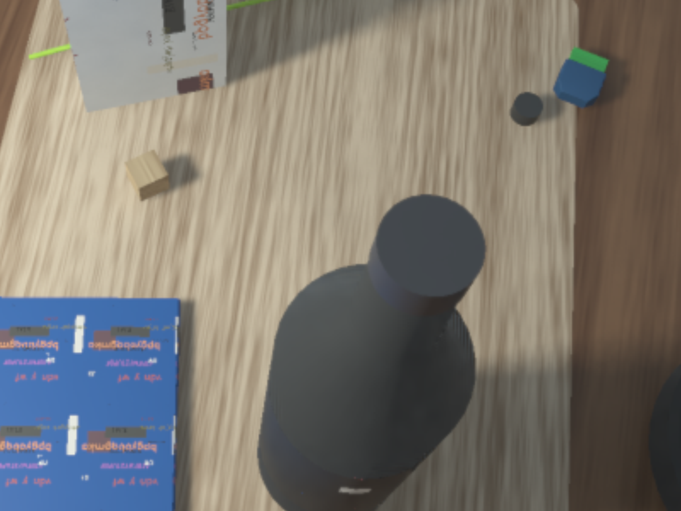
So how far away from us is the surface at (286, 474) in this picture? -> 0.473 m.
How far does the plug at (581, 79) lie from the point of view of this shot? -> 0.655 m.
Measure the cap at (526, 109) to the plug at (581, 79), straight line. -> 0.041 m.
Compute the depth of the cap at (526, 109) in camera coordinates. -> 0.645 m.
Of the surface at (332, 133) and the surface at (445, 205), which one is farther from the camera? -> The surface at (332, 133).
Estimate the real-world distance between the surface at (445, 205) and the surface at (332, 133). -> 0.351 m.
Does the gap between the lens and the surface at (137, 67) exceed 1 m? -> No.
